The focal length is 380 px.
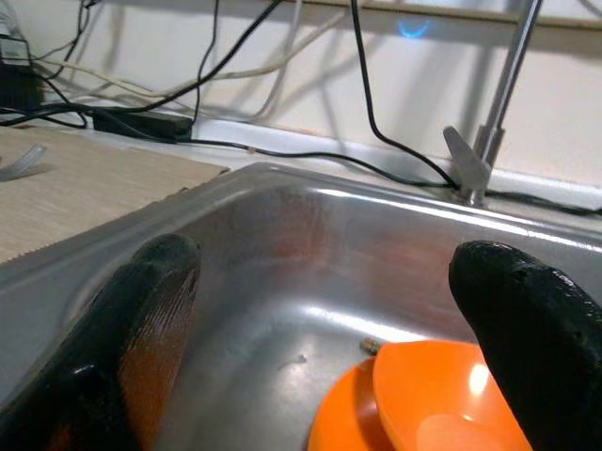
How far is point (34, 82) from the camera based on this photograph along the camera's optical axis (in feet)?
1.97

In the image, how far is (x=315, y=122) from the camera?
0.53m

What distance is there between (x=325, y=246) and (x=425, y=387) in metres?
0.18

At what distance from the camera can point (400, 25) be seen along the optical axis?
461 mm

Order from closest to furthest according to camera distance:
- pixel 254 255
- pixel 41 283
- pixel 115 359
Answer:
pixel 115 359, pixel 41 283, pixel 254 255

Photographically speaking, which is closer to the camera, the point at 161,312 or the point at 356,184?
the point at 161,312

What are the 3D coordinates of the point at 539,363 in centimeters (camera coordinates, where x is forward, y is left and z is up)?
(6.9, -4.4, -2.7)

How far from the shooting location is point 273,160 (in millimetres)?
518

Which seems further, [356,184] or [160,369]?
[356,184]

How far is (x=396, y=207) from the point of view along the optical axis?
42.7 cm

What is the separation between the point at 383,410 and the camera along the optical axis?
0.30 metres

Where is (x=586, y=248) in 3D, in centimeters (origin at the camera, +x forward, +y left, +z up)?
(37.8, -28.8, -3.0)

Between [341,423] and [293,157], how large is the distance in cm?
34.1

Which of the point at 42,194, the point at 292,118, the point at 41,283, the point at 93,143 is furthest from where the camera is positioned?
the point at 292,118

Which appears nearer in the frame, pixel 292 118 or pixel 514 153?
pixel 514 153

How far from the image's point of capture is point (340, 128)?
1.726 ft

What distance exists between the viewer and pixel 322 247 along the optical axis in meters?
0.45

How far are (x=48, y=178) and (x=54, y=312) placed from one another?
21.3 cm

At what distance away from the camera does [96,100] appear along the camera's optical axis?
60.3cm

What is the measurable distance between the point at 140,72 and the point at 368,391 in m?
0.55

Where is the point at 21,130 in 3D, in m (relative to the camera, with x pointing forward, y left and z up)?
(0.481, 0.362, 0.115)

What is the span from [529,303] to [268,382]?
36.0 cm

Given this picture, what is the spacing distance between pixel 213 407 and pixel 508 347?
32.1 cm
